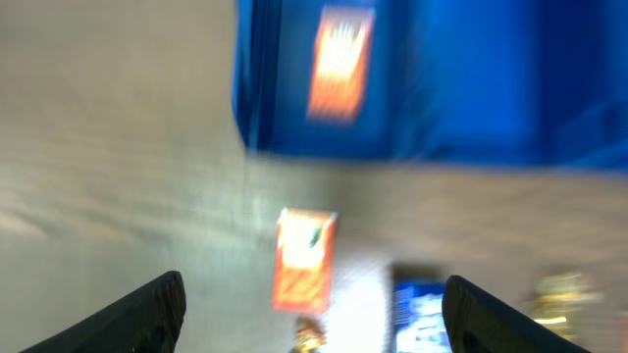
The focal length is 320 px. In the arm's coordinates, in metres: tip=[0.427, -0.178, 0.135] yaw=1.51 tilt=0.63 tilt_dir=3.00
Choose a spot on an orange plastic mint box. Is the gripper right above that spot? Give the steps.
Orange plastic mint box: at (306, 226)
Where the gripper would land: (307, 257)
Error right in the picture ≈ -0.001 m
Error up in the picture ≈ 0.021 m
Picture right, in the arm's axes = (cos(yaw), sin(yaw)) = (cos(1.51), sin(1.51)) = (0.061, 0.998)
Picture up, in the arm's axes = (-sin(yaw), cos(yaw)) = (-0.998, 0.061)
Move = error right · picture right + error up · picture up = -0.001 · (0.061, 0.998) + 0.021 · (-0.998, 0.061) = (-0.021, 0.000) m
Goal = tip + move = (0.427, -0.178) + (-0.021, 0.000) = (0.406, -0.178) m
Distance to move = √((-0.021)² + 0.000²) = 0.021 m
Lined up (within 0.02 m)? 0.021 ≥ 0.02, so no
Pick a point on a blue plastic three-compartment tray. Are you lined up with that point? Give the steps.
Blue plastic three-compartment tray: at (497, 83)
Where the gripper would land: (307, 257)
Error right in the picture ≈ 0.140 m
Error up in the picture ≈ 0.131 m
Picture right, in the arm's axes = (cos(yaw), sin(yaw)) = (cos(1.51), sin(1.51)) = (0.061, 0.998)
Picture up, in the arm's axes = (-sin(yaw), cos(yaw)) = (-0.998, 0.061)
Move = error right · picture right + error up · picture up = 0.140 · (0.061, 0.998) + 0.131 · (-0.998, 0.061) = (-0.122, 0.148) m
Goal = tip + move = (0.427, -0.178) + (-0.122, 0.148) = (0.305, -0.030) m
Distance to move = √((-0.122)² + 0.148²) = 0.192 m
Lined up (within 0.02 m)? 0.192 ≥ 0.02, so no
